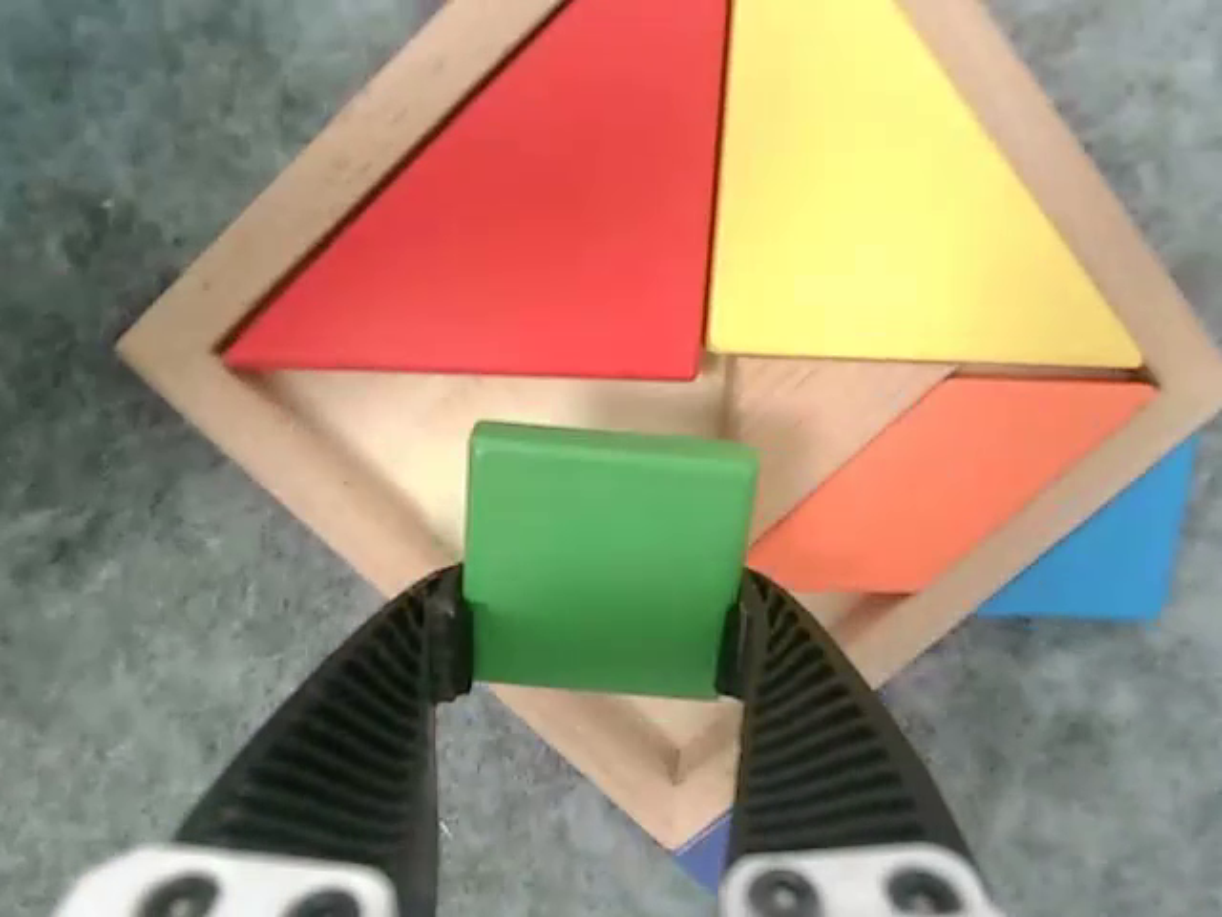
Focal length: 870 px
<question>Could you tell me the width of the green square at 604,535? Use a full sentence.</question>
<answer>To grasp the green square at 604,535, the gripper must open about 3.6 centimeters.</answer>
